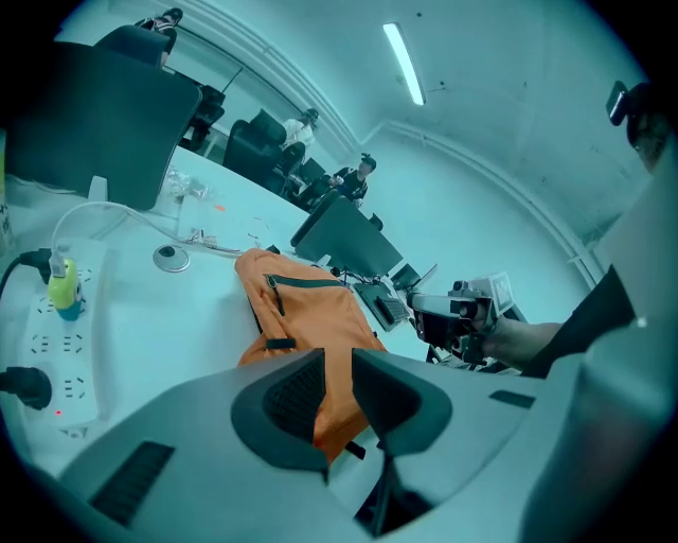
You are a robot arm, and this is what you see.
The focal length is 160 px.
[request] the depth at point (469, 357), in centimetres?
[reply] Point (469, 357) sits about 20.1 cm away.
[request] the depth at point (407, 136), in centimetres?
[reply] Point (407, 136) sits about 230.1 cm away.
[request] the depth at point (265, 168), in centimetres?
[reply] Point (265, 168) sits about 109.7 cm away.
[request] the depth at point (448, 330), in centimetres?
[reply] Point (448, 330) sits about 22.9 cm away.
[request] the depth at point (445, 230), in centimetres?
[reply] Point (445, 230) sits about 196.4 cm away.
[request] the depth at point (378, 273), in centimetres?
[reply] Point (378, 273) sits about 102.4 cm away.
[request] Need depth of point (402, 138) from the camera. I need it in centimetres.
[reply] Point (402, 138) sits about 236.8 cm away.
